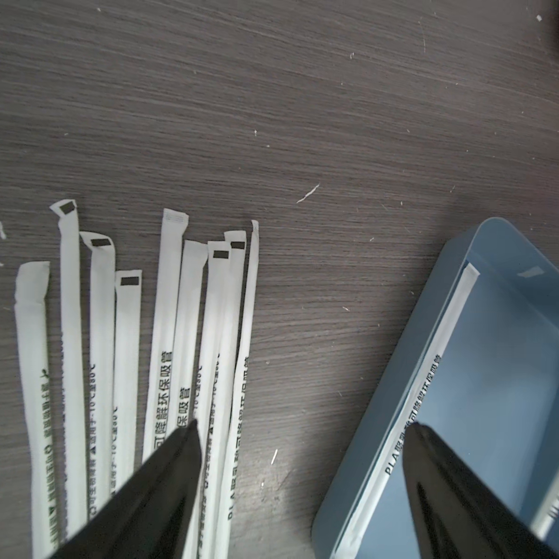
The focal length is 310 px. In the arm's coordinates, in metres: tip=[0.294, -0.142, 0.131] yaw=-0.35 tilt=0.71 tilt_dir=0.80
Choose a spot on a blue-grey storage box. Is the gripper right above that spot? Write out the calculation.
Blue-grey storage box: pixel (531, 352)
Where the gripper would land: (236, 386)
Offset right in the picture ≈ 0.264 m
Offset up in the picture ≈ 0.011 m
Picture right, in the arm's axes = (cos(yaw), sin(yaw)) = (cos(-0.35), sin(-0.35)) = (0.939, -0.343)
Picture up, in the arm's axes = (-sin(yaw), cos(yaw)) = (0.343, 0.939)
Move = offset right × picture right + offset up × picture up = 0.264 × (0.939, -0.343) + 0.011 × (0.343, 0.939) = (0.252, -0.080) m
Target = tip + move = (0.294, -0.142) + (0.252, -0.080) = (0.546, -0.222) m
Length of the move = √(0.252² + (-0.080)²) = 0.264 m
Lined up (within 0.02 m)? 0.264 ≥ 0.02, so no
